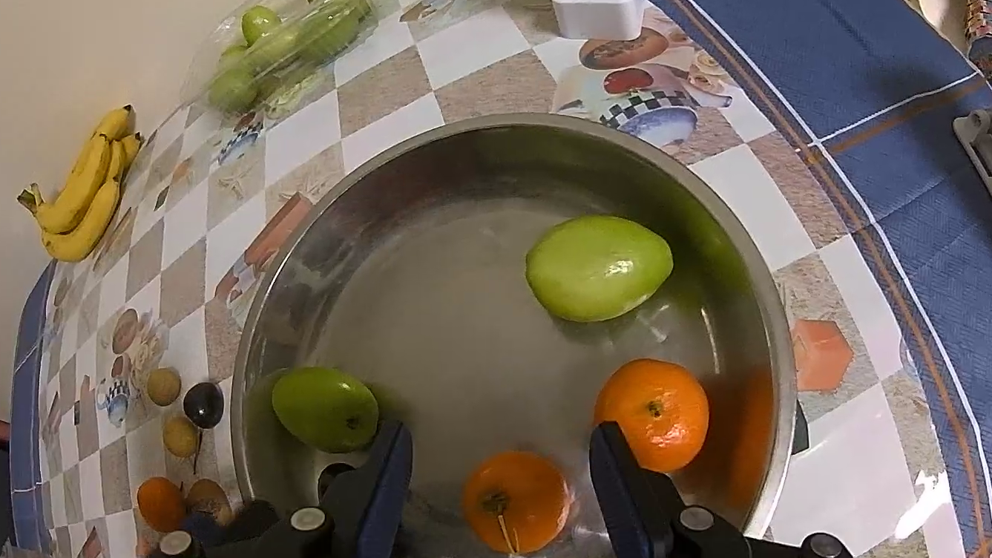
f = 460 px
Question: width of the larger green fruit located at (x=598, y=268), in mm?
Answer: 52 mm

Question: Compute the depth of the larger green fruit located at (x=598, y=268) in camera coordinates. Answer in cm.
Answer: 15.6 cm

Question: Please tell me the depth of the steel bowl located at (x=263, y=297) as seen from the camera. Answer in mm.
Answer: 205 mm

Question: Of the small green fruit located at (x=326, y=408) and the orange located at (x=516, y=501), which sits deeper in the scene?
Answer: The small green fruit

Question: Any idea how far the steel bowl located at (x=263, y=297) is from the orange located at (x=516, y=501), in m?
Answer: 0.156 m

